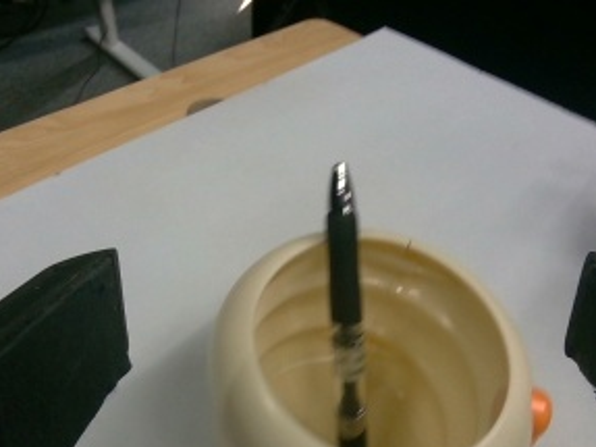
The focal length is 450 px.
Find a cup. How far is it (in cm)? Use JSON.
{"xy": [453, 425], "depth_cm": 18.1}
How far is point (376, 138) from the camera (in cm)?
37.9
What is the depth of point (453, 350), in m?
0.174
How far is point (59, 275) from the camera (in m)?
0.075
